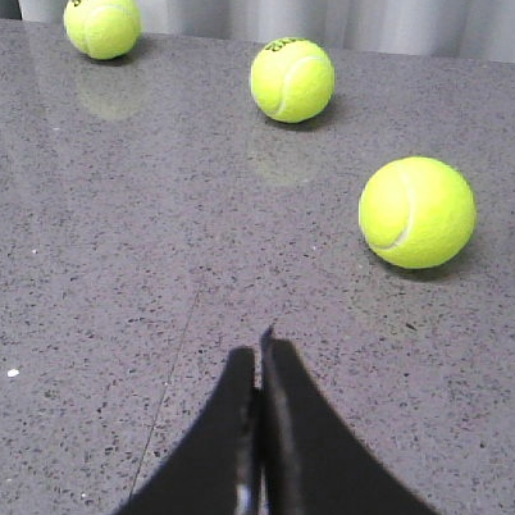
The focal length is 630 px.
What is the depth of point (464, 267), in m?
0.39
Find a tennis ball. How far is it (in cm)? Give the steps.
Pixel: (415, 213)
Opposite edges: (359, 212), (475, 212)
Apparent size = 475 - 359 = 116 px
Real size ~ 6.6 cm
Distance = focal length * real size / apparent size = 630 * 6.6 / 116 = 35.8 cm
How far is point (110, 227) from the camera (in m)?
0.41
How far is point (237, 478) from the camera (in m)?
0.07
